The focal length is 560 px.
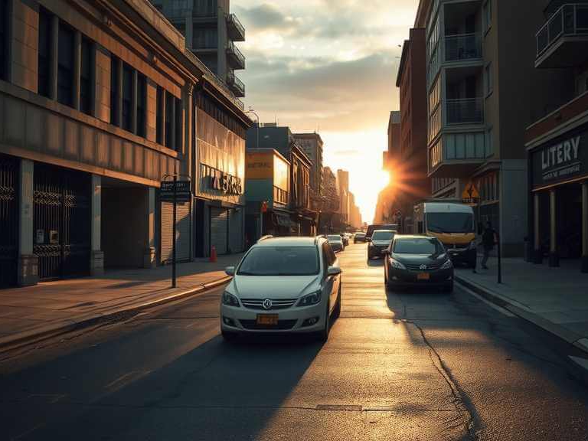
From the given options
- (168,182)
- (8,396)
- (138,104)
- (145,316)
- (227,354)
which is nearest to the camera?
(8,396)

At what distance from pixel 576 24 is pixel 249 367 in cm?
1997

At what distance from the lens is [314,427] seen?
471 cm

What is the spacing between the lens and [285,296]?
309 inches

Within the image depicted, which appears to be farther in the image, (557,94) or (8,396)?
(557,94)

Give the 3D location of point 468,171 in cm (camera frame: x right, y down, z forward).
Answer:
(1146, -320, 3678)

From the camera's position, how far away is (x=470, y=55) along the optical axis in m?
33.2

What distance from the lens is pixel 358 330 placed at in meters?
9.42

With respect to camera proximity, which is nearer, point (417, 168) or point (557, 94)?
point (557, 94)

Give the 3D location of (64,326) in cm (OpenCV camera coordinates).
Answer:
(-392, 181, 952)

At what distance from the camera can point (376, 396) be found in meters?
5.61

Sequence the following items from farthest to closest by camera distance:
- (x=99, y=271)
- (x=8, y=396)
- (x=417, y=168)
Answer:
1. (x=417, y=168)
2. (x=99, y=271)
3. (x=8, y=396)

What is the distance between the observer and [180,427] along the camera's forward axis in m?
4.71

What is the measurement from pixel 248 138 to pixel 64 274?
53782 mm

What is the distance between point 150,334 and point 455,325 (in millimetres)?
5288

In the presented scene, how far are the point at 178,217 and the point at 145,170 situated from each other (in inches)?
180

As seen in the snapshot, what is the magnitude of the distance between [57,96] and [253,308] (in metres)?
12.9

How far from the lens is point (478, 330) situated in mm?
9408

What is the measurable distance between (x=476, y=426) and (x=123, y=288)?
1258cm

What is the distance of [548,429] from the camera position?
4703 mm

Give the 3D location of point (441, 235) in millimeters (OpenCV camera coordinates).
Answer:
(6130, 623, 23253)

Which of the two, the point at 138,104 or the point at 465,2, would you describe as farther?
the point at 465,2

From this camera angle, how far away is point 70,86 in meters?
18.3
